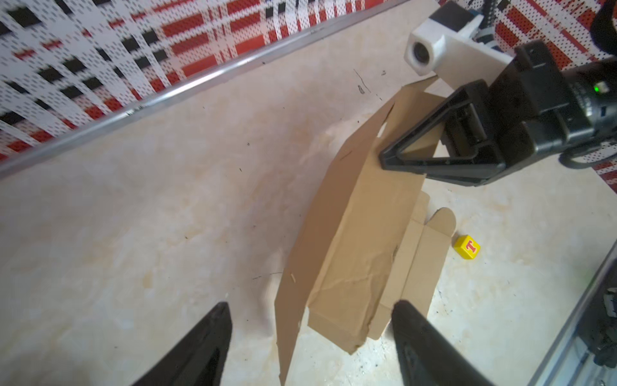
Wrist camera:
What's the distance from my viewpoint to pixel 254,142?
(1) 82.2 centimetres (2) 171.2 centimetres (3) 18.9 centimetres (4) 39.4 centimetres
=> 4
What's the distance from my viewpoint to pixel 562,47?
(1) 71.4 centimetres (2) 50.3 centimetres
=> 2
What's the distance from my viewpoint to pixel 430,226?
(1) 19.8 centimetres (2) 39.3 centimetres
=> 2
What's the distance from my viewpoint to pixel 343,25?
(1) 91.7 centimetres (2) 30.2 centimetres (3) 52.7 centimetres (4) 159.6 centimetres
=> 3
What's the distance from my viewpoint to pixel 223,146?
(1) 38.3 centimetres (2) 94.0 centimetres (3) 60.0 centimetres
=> 1
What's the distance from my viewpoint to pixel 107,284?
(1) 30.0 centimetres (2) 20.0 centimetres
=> 1
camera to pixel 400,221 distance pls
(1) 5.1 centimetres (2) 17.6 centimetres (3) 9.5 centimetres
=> 2
